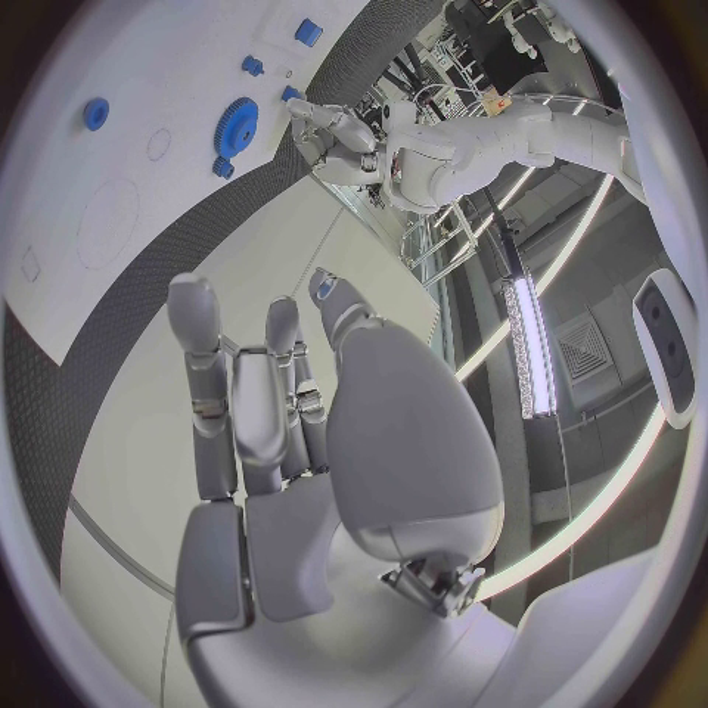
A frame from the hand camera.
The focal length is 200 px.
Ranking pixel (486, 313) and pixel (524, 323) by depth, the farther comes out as pixel (486, 313).
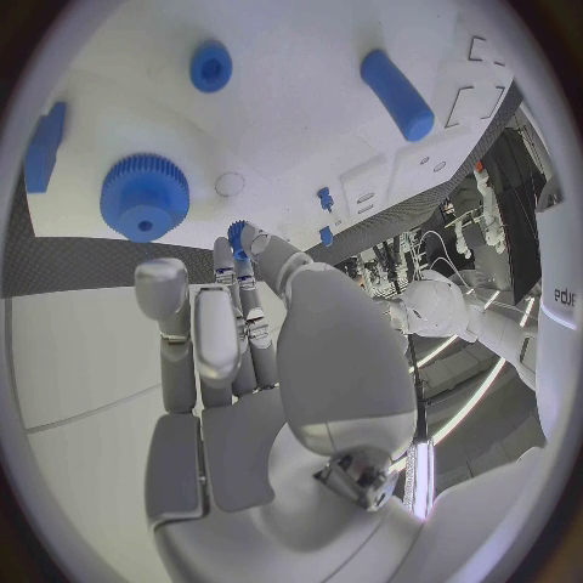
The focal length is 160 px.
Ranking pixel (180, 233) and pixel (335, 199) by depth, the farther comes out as pixel (335, 199).
